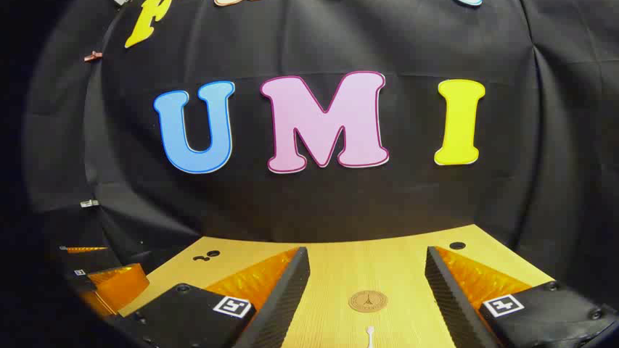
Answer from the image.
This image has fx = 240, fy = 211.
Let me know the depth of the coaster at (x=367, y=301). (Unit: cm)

46.4 centimetres

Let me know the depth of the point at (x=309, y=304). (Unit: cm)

48.2 centimetres

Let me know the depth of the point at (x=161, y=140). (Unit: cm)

68.2 centimetres

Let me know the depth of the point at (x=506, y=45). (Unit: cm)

49.4 centimetres

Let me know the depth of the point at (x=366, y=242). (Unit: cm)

77.5 centimetres

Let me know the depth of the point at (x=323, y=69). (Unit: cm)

60.0 centimetres

